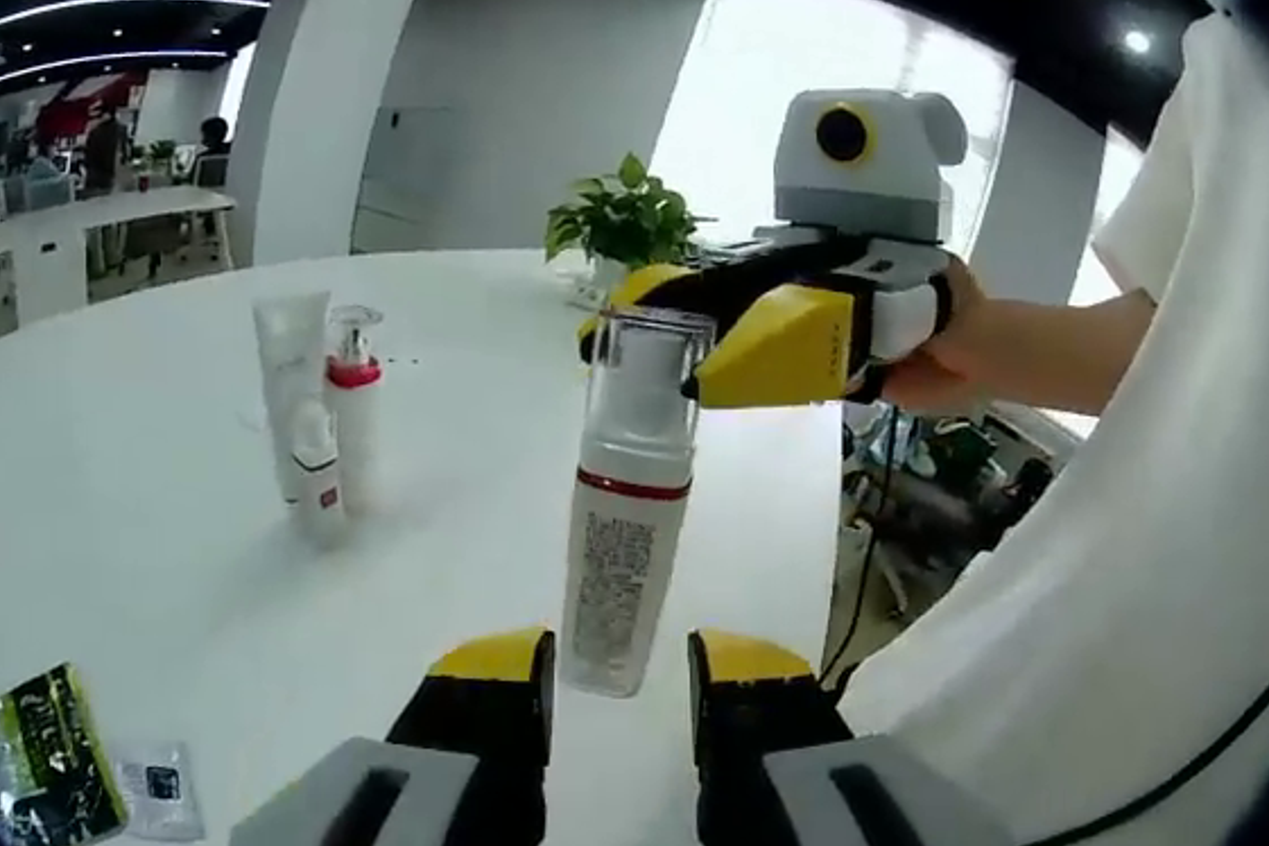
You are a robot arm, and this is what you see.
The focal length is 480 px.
Input: The bottle @ (634, 460) — how wide is it in reality? Answer in cm.
Output: 2.7 cm.
Input: How far away from the viewer does the tube @ (288, 320) sit? Answer in cm.
Output: 24.8 cm.
Input: depth from camera for the bottle @ (634, 460)
Answer in cm.
Output: 11.3 cm.
